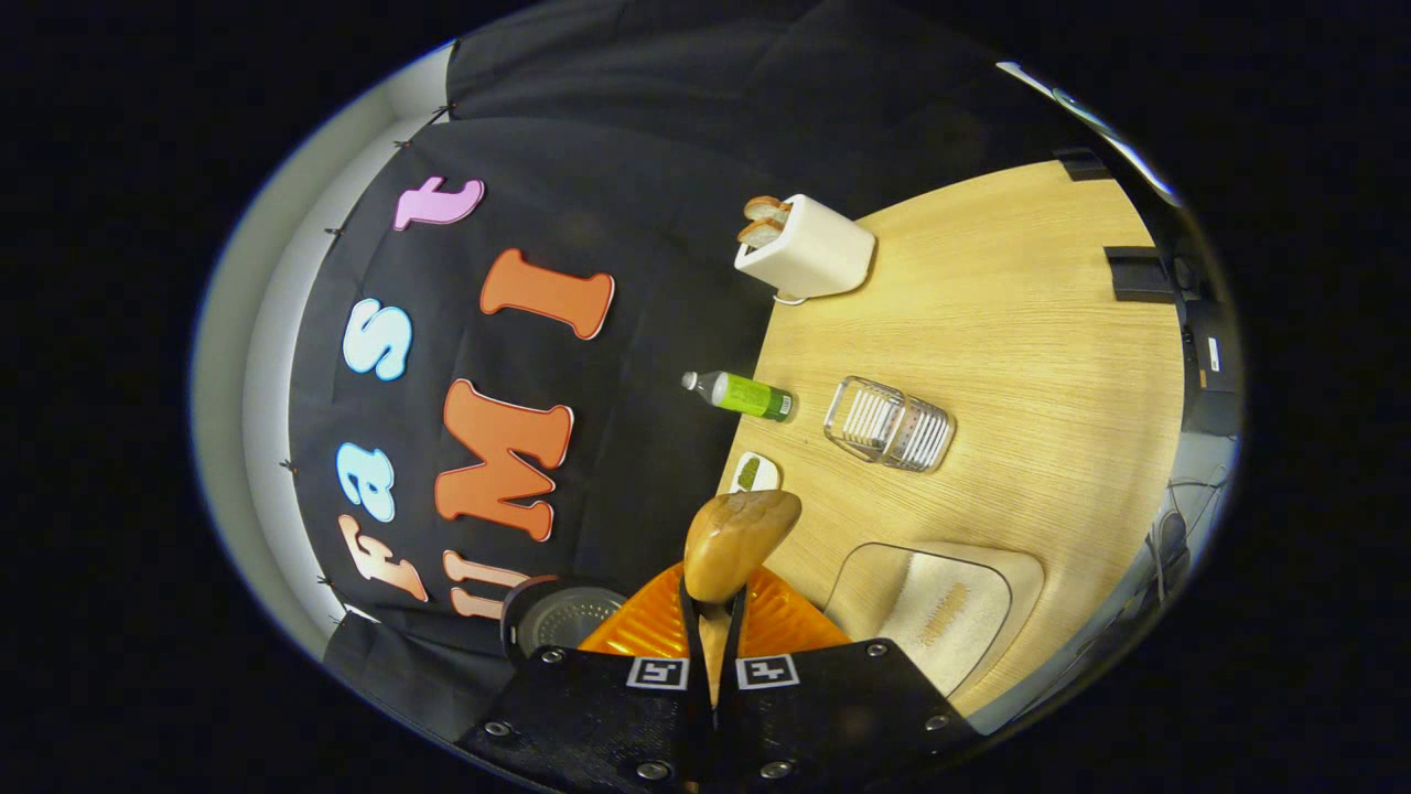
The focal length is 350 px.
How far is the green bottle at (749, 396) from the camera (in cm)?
61.6
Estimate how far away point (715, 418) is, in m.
0.846
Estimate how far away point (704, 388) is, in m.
0.579
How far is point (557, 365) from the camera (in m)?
0.715
